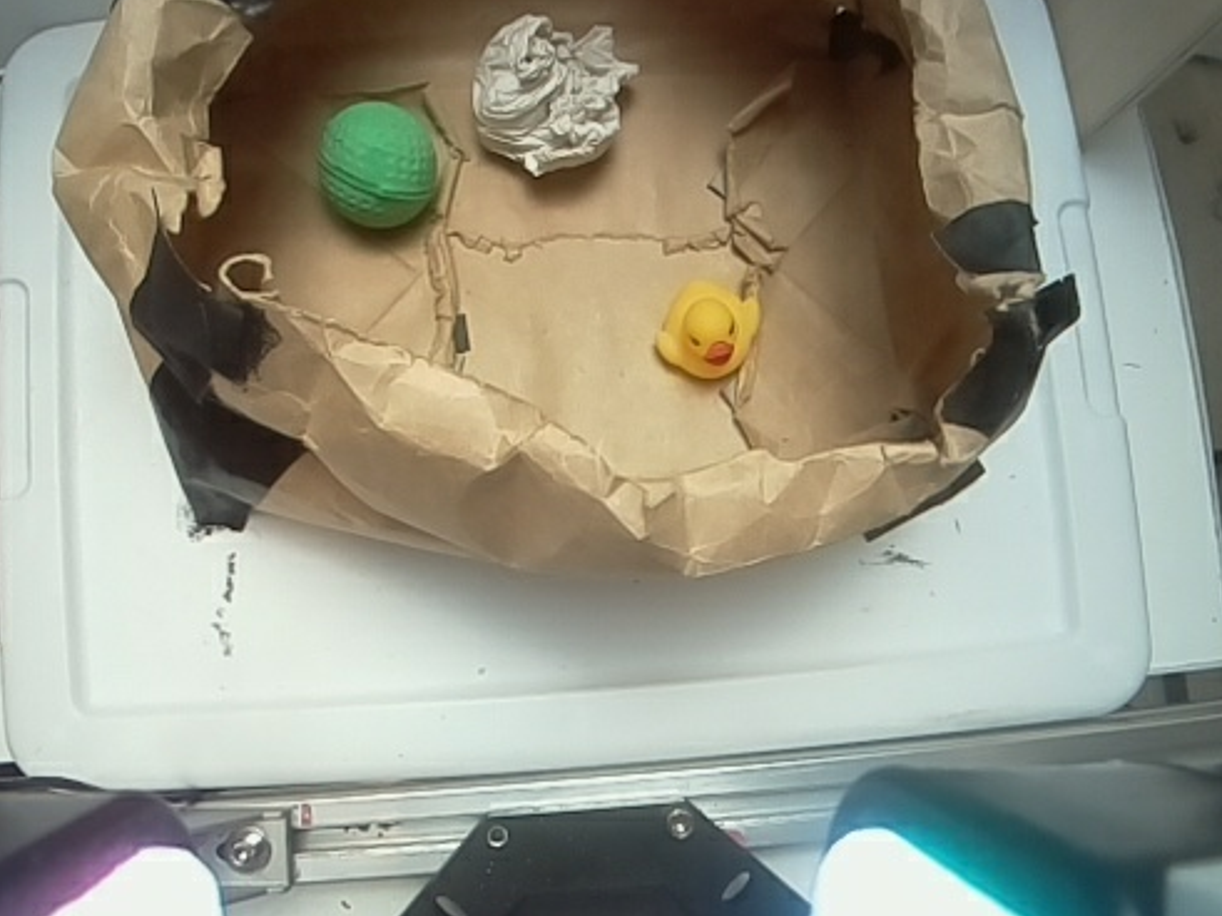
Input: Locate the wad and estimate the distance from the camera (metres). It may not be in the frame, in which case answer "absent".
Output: (551, 88), 0.275 meters
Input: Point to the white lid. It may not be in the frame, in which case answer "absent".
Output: (556, 643)
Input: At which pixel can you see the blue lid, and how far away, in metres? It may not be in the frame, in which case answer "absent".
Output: absent
